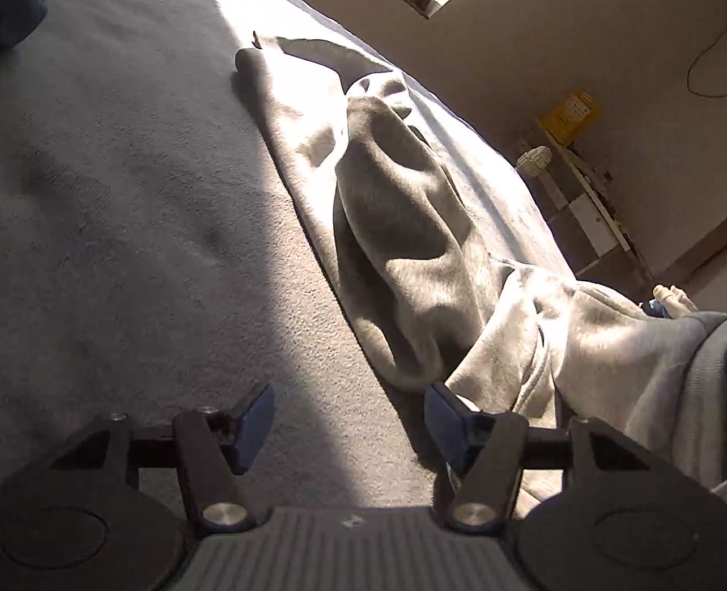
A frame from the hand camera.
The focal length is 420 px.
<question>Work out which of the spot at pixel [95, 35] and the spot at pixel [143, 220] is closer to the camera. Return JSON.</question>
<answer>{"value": "spot at pixel [143, 220]"}</answer>
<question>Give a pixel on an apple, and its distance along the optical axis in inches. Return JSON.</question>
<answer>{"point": null, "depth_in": null}</answer>
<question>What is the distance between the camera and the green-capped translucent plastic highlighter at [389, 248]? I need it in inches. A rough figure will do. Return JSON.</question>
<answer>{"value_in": null}</answer>
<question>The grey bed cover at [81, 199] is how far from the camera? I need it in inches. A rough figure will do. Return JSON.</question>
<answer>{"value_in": 6}</answer>
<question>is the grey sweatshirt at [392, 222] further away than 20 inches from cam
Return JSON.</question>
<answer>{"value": false}</answer>
